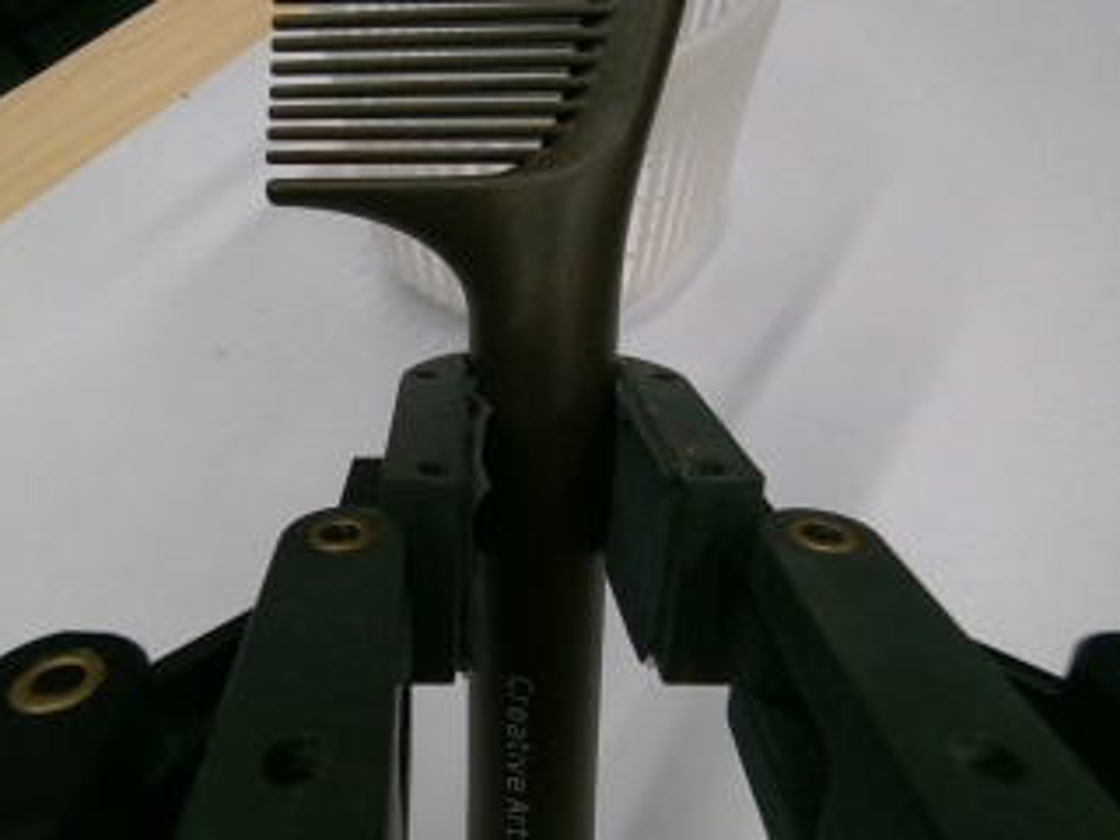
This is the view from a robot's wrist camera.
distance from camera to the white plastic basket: 193 millimetres
